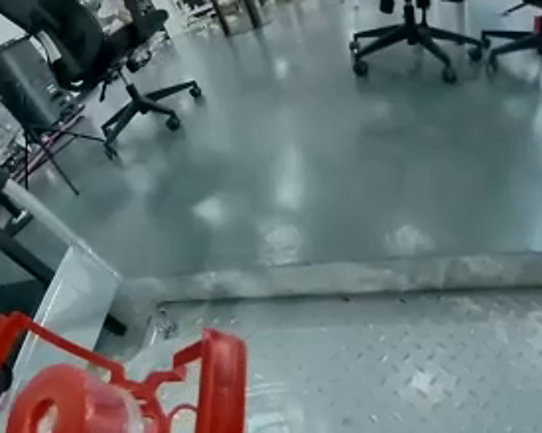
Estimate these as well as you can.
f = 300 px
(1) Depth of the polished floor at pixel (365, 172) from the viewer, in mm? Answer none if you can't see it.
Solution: 857
